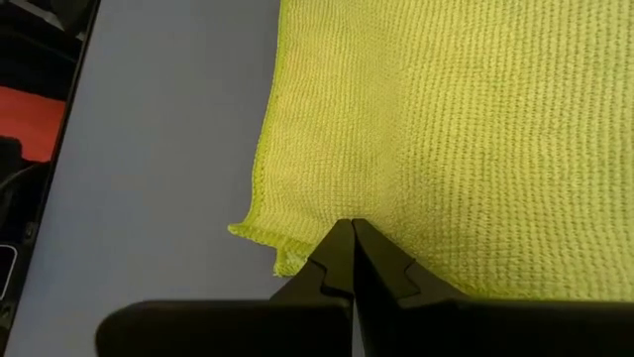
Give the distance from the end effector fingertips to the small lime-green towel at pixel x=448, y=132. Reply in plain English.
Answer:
The distance separating the small lime-green towel from the fingertips is 0.047m.
